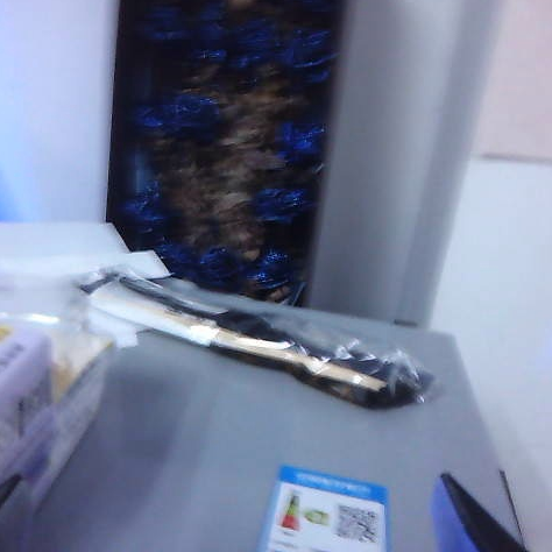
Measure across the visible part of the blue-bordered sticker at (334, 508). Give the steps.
Actual size ~ 4.7 cm
Opposite edges: (269, 508), (387, 508)
Size in the image = 387 - 269 = 118 px
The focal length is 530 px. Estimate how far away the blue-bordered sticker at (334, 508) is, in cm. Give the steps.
Depth = focal length * actual size / size in the image = 530 * 4.7 / 118 = 21.1 cm
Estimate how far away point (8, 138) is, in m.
0.669
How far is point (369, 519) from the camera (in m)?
0.206
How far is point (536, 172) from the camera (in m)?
0.422
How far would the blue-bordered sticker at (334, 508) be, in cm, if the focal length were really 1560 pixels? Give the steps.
Depth = focal length * actual size / size in the image = 1560 * 4.7 / 118 = 62.1 cm
